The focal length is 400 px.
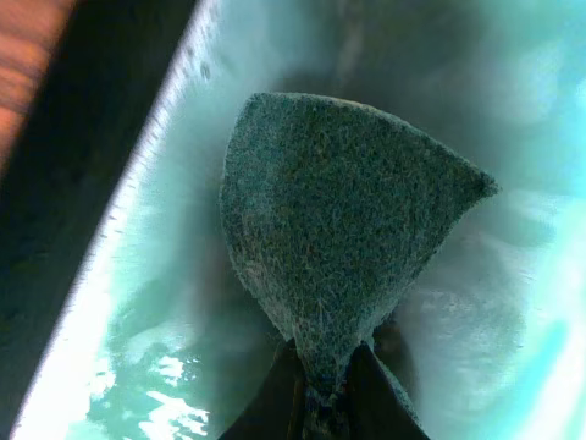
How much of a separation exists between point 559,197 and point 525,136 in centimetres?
2.2

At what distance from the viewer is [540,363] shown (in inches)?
4.63

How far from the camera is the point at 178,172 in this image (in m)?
0.12

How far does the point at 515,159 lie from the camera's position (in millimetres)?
116

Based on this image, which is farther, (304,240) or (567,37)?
(567,37)

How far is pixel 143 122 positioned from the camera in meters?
0.12

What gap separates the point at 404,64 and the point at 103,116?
0.09m

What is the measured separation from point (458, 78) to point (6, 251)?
14.1cm

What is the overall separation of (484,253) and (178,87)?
10.3cm

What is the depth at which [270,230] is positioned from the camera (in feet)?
0.28

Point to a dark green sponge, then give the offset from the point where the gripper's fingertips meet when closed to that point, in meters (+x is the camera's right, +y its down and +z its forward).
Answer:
(341, 220), offset (0.003, -0.034, -0.014)

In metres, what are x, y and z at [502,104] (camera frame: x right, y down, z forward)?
(0.064, -0.035, 0.116)

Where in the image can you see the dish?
[567, 245]

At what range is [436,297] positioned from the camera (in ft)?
0.38

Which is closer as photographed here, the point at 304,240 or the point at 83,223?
the point at 304,240

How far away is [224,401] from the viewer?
118mm

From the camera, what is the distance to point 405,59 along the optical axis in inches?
4.60

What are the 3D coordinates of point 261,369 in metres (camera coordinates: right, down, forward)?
(-0.009, 0.044, 0.117)

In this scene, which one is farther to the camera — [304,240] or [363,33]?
[363,33]
